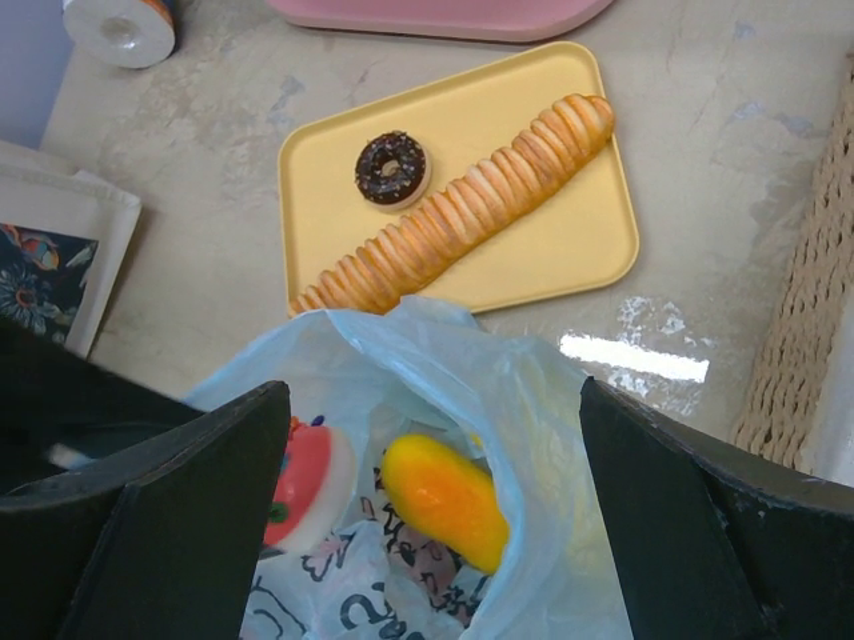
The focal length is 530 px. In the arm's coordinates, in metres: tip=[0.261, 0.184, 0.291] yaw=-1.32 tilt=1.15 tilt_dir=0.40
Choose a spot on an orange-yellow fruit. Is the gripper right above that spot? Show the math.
Orange-yellow fruit: pixel (441, 492)
Where the gripper would land: (513, 421)
Offset right in the image ≈ -0.070 m
Offset up in the image ≈ -0.041 m
Image right, in the arm's axes = (cos(yaw), sin(yaw)) = (cos(-1.32), sin(-1.32)) = (0.248, -0.969)
Image up, in the arm's axes = (-sin(yaw), cos(yaw)) = (0.969, 0.248)
Move = offset right * image right + offset up * image up = -0.070 * (0.248, -0.969) + (-0.041) * (0.969, 0.248) = (-0.057, 0.058) m
New position = tip + move = (0.261, 0.184) + (-0.057, 0.058) = (0.204, 0.242) m
Length of the move = sqrt((-0.057)^2 + 0.058^2) = 0.081 m
Lined up (within 0.02 m)? 0.081 >= 0.02, so no
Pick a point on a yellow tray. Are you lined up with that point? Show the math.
Yellow tray: pixel (574, 246)
Where the gripper would land: (513, 421)
Offset right in the image ≈ 0.027 m
Offset up in the image ≈ 0.147 m
Image right, in the arm's axes = (cos(yaw), sin(yaw)) = (cos(-1.32), sin(-1.32)) = (0.248, -0.969)
Image up, in the arm's axes = (-sin(yaw), cos(yaw)) = (0.969, 0.248)
Move = offset right * image right + offset up * image up = 0.027 * (0.248, -0.969) + 0.147 * (0.969, 0.248) = (0.149, 0.010) m
New position = tip + move = (0.261, 0.184) + (0.149, 0.010) = (0.410, 0.194) m
Length of the move = sqrt(0.149^2 + 0.010^2) = 0.149 m
Lined up (within 0.02 m)? 0.149 >= 0.02, so no
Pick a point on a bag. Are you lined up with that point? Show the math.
Bag: pixel (416, 367)
Where the gripper would land: (513, 421)
Offset right in the image ≈ -0.040 m
Offset up in the image ≈ 0.025 m
Image right, in the arm's axes = (cos(yaw), sin(yaw)) = (cos(-1.32), sin(-1.32)) = (0.248, -0.969)
Image up, in the arm's axes = (-sin(yaw), cos(yaw)) = (0.969, 0.248)
Move = offset right * image right + offset up * image up = -0.040 * (0.248, -0.969) + 0.025 * (0.969, 0.248) = (0.014, 0.045) m
New position = tip + move = (0.261, 0.184) + (0.014, 0.045) = (0.275, 0.229) m
Length of the move = sqrt(0.014^2 + 0.045^2) = 0.047 m
Lined up (within 0.02 m)? 0.047 >= 0.02, so no
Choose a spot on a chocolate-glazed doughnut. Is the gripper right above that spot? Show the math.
Chocolate-glazed doughnut: pixel (392, 167)
Where the gripper would land: (513, 421)
Offset right in the image ≈ -0.120 m
Offset up in the image ≈ 0.229 m
Image right, in the arm's axes = (cos(yaw), sin(yaw)) = (cos(-1.32), sin(-1.32)) = (0.248, -0.969)
Image up, in the arm's axes = (-sin(yaw), cos(yaw)) = (0.969, 0.248)
Move = offset right * image right + offset up * image up = -0.120 * (0.248, -0.969) + 0.229 * (0.969, 0.248) = (0.192, 0.173) m
New position = tip + move = (0.261, 0.184) + (0.192, 0.173) = (0.453, 0.357) m
Length of the move = sqrt(0.192^2 + 0.173^2) = 0.258 m
Lined up (within 0.02 m)? 0.258 >= 0.02, so no
